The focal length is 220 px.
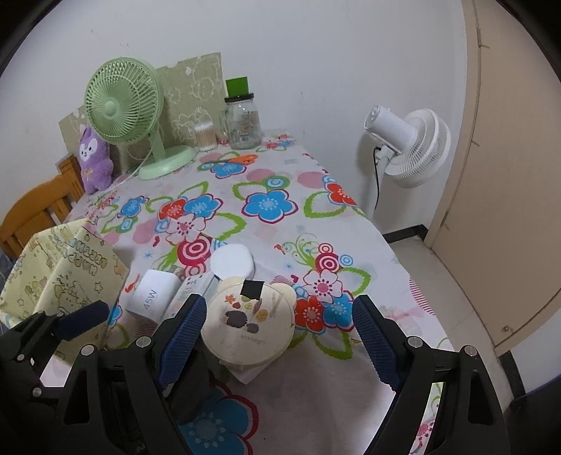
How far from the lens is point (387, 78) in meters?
0.530

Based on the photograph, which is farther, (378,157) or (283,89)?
(378,157)

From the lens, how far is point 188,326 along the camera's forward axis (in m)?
0.089

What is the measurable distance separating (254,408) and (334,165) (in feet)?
2.546

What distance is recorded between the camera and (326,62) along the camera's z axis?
483mm

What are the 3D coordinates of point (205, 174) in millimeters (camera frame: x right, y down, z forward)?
(-152, -136, 419)

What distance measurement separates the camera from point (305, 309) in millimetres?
193

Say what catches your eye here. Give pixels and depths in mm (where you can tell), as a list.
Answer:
- wooden chair (35,207)
- white floor fan (410,147): 514 mm
- cream case (249,326): 150 mm

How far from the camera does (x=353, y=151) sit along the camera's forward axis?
28.43 inches

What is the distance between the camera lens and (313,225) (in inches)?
10.87

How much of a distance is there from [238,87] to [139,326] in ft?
1.625

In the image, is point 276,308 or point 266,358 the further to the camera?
point 276,308

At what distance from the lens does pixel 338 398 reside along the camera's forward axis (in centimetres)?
13.0

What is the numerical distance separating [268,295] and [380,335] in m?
0.107

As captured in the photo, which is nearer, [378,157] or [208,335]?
[208,335]

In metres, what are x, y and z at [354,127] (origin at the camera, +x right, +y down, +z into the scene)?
(0.267, -0.397, 0.656)

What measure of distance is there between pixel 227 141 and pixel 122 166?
37.0 cm

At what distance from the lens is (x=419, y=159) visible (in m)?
0.476
